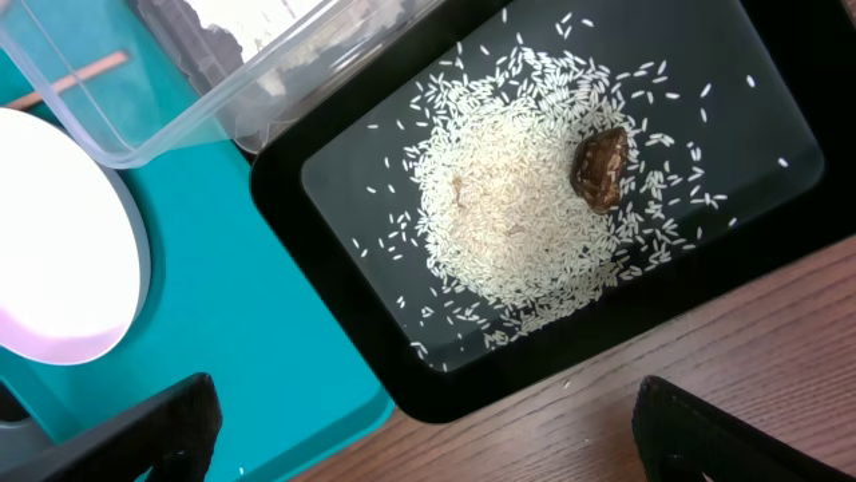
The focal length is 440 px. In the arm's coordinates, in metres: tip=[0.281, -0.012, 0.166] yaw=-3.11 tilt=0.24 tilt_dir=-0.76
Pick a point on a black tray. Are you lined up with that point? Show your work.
Black tray: pixel (804, 225)
Spot straight below the gripper: (475, 226)
Gap right in the picture ≈ 0.162 m
Gap up in the picture ≈ 0.012 m
Picture right, in the arm's axes = (cos(yaw), sin(yaw)) = (cos(-3.11), sin(-3.11)) = (-1.000, -0.032)
Picture up, in the arm's axes = (-sin(yaw), cos(yaw)) = (0.032, -1.000)
Move = gap right · picture right + gap up · picture up = 0.162 · (-1.000, -0.032) + 0.012 · (0.032, -1.000) = (-0.162, -0.017) m
Target = tip + move = (0.281, -0.012) + (-0.162, -0.017) = (0.119, -0.029) m
Distance to move = √((-0.162)² + (-0.017)²) = 0.163 m
Lined up (within 0.02 m)? 0.163 ≥ 0.02, so no
